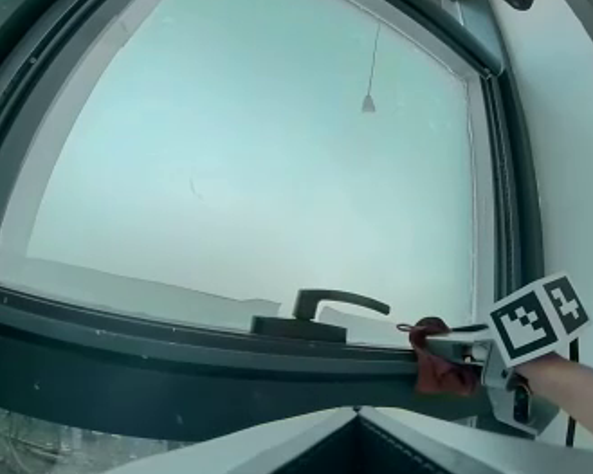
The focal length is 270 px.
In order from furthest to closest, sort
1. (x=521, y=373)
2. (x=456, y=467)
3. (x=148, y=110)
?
(x=148, y=110)
(x=521, y=373)
(x=456, y=467)

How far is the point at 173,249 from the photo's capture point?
31.4cm

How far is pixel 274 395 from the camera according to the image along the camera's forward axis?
0.802 feet

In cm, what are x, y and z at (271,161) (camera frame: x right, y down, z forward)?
(-3.6, -10.5, 38.3)

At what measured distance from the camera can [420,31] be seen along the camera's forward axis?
552 millimetres

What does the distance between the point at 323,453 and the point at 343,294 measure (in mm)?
262

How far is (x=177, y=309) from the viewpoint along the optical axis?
0.976 feet

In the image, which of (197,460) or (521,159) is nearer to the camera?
(197,460)

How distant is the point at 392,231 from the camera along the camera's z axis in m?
0.429

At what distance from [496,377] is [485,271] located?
0.331 m

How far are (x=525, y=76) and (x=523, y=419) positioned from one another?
2.778 ft

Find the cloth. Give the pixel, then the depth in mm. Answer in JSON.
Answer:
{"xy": [442, 368], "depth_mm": 286}

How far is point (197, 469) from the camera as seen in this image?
6.0 centimetres

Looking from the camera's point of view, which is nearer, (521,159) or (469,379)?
(469,379)

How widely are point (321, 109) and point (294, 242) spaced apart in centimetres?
23.3

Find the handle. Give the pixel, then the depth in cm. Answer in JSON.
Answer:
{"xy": [310, 305], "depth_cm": 31.6}

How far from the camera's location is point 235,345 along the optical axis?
250mm

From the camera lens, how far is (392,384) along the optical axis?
11.41 inches

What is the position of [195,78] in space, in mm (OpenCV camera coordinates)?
(-149, -229, 374)
